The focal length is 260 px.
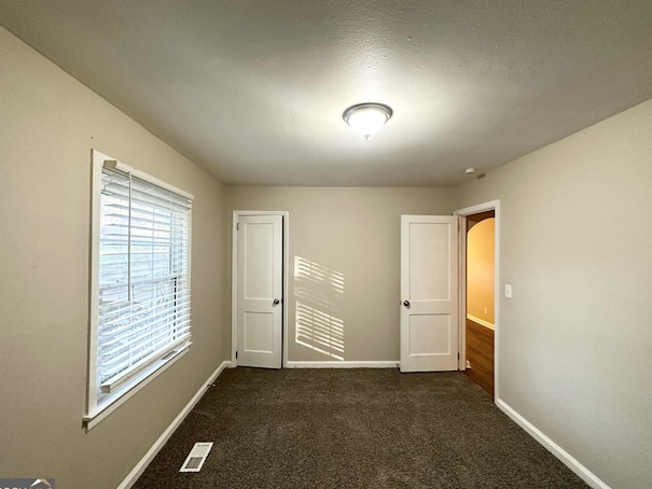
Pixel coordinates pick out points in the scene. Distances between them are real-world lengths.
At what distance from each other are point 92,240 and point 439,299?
11.6 feet

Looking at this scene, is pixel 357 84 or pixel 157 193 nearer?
pixel 357 84

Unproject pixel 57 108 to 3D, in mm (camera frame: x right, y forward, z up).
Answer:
(-1281, 1242, 649)

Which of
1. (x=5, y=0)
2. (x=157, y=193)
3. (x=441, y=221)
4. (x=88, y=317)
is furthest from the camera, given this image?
(x=441, y=221)

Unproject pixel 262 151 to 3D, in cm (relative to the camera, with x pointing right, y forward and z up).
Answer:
(-56, 229, 81)

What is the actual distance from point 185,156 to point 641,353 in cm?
356

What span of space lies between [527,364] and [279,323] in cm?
267

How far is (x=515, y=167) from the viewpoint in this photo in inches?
98.9

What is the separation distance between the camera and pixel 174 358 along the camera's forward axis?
221 centimetres

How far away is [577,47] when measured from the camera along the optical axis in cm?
110

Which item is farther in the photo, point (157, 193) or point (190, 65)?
point (157, 193)

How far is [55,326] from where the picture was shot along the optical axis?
1.23m

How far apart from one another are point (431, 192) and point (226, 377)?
11.9ft

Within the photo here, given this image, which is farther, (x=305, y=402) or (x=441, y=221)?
(x=441, y=221)

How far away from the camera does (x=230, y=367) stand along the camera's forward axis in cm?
349

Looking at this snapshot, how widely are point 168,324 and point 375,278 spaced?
2.48m

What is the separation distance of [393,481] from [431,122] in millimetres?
2431

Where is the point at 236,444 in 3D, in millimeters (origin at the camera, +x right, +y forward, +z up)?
(-721, 2098, -1603)

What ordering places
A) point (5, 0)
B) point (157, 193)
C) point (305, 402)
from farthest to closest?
point (305, 402) > point (157, 193) > point (5, 0)

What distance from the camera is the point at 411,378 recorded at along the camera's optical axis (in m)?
3.28

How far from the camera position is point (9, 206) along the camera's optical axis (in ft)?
3.40

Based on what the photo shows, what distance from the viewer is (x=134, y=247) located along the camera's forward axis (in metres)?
1.77

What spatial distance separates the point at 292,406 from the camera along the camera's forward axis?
2.64 meters
